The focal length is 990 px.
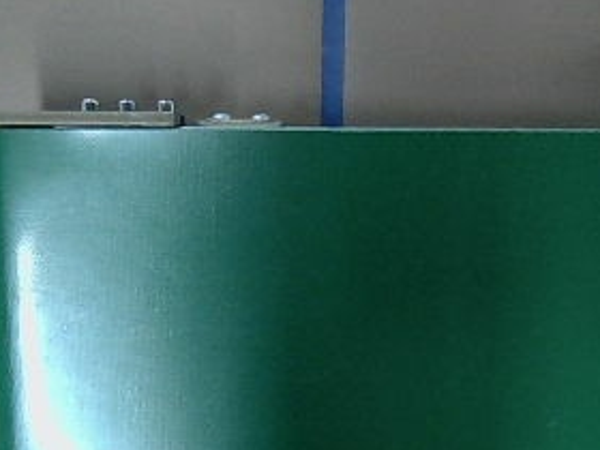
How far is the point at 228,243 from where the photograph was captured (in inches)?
14.89

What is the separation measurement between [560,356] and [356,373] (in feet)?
0.260

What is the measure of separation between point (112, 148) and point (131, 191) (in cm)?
1.7

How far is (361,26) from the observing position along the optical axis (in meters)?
0.447

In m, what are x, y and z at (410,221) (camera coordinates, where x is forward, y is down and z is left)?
(0.378, -0.001, -0.042)

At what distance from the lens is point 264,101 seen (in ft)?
1.469

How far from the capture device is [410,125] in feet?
1.472

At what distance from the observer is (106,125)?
1.228 ft

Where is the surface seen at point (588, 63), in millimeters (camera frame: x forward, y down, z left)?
(448, -71, -127)

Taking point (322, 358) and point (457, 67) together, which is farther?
point (457, 67)

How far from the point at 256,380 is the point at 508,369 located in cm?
9.8

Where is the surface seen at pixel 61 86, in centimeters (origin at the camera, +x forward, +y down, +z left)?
(44.6, -6.0, 10.5)

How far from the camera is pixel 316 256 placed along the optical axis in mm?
379

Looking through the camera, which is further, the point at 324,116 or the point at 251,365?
the point at 324,116

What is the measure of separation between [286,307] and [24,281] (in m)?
0.100

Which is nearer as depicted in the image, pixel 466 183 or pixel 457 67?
pixel 466 183

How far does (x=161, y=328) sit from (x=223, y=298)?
1.05 inches

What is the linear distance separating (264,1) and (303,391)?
0.174 meters

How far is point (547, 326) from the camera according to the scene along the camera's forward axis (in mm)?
381

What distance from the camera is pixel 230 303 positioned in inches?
14.95

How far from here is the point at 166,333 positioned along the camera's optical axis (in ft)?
1.248
